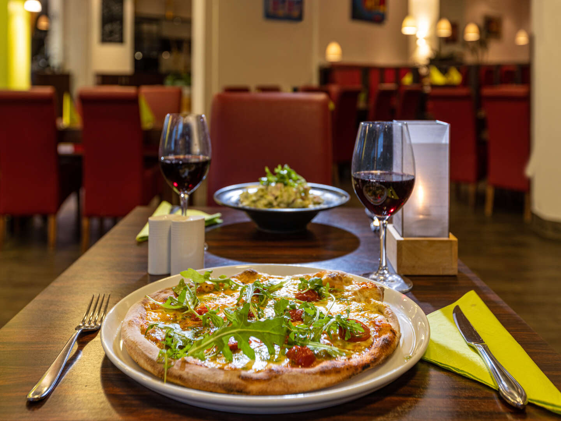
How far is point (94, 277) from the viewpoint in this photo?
34.2 inches

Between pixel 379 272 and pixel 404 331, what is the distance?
0.80ft

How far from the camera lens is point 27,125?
10.9ft

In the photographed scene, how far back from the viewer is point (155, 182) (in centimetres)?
379

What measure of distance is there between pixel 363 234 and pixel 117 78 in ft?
33.8

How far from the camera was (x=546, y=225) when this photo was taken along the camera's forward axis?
400cm

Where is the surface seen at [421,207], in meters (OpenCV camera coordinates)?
(0.25, -0.01, 0.92)

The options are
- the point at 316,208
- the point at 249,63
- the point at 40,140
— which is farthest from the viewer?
the point at 249,63

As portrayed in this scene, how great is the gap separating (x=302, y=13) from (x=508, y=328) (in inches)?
297

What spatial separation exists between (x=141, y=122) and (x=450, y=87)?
4.25 meters

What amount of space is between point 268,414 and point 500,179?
15.1 ft

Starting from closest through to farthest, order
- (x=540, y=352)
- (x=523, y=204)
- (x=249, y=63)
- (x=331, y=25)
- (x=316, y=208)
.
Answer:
(x=540, y=352), (x=316, y=208), (x=523, y=204), (x=249, y=63), (x=331, y=25)

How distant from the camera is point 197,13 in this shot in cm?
700

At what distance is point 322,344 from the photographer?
0.50m

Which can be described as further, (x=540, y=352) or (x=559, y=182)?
(x=559, y=182)

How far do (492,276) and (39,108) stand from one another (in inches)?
116

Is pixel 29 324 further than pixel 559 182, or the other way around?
pixel 559 182

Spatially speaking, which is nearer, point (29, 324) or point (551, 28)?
point (29, 324)

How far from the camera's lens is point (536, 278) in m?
3.05

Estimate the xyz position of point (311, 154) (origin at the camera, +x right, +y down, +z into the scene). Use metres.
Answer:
(0.12, -0.21, 1.97)

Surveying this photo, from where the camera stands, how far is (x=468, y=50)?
12797 millimetres

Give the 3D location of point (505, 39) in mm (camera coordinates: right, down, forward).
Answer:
(5676, -4300, 13289)

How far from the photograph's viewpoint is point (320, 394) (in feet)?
1.42
